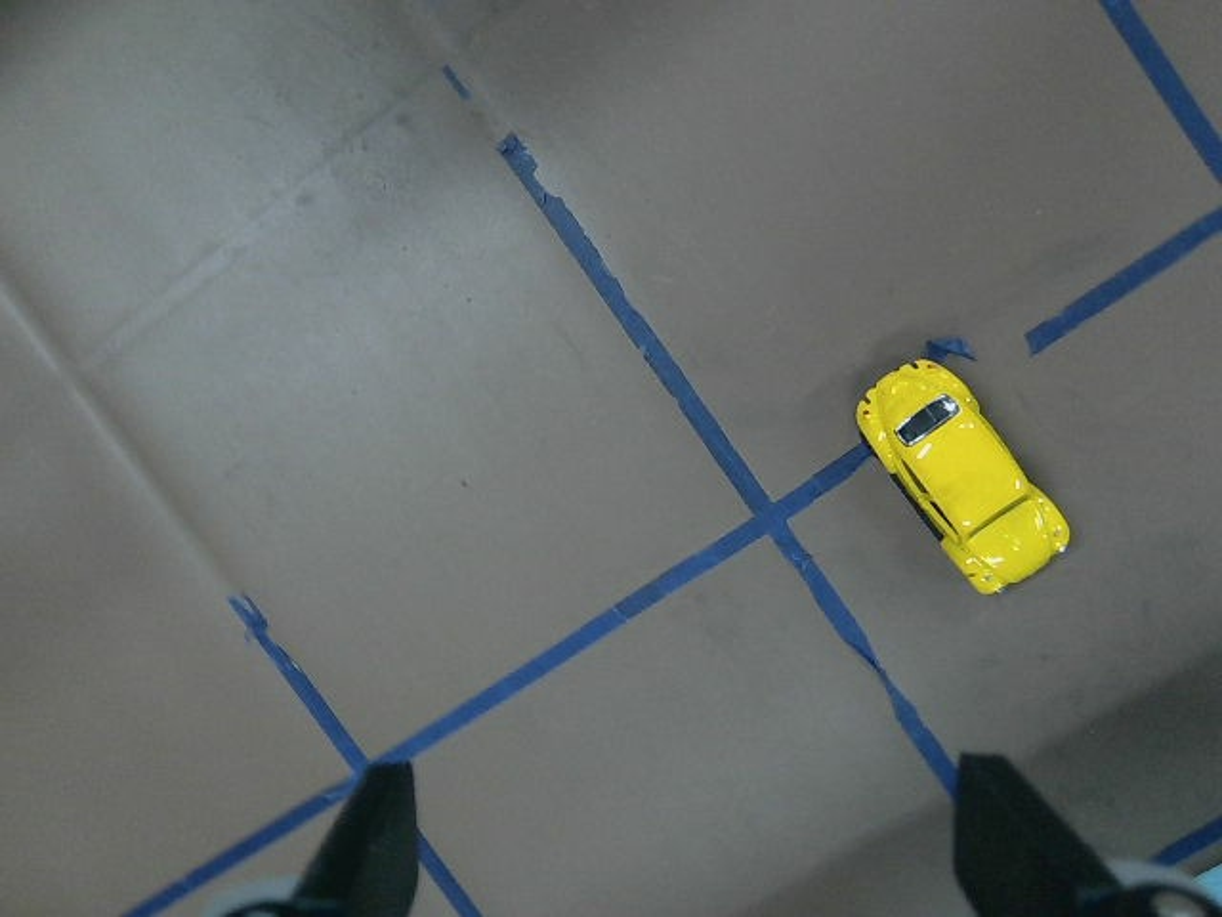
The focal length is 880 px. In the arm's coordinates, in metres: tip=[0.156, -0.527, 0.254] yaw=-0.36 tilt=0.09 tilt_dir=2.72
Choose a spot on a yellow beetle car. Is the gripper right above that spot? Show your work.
Yellow beetle car: at (995, 524)
Going straight down, the gripper lands at: (693, 535)
Offset right in the picture ~ 0.127 m
Offset up in the picture ~ 0.010 m
Picture right, in the arm's axes = (cos(yaw), sin(yaw)) = (cos(-0.36), sin(-0.36)) = (0.936, -0.352)
Picture up, in the arm's axes = (-sin(yaw), cos(yaw)) = (0.352, 0.936)
Move = offset right * picture right + offset up * picture up = 0.127 * (0.936, -0.352) + 0.010 * (0.352, 0.936) = (0.122, -0.035) m
Goal = tip + move = (0.156, -0.527) + (0.122, -0.035) = (0.278, -0.562) m
Distance to move = sqrt(0.122**2 + (-0.035)**2) = 0.127 m
Lined up (within 0.02 m)? 0.127 >= 0.02, so no
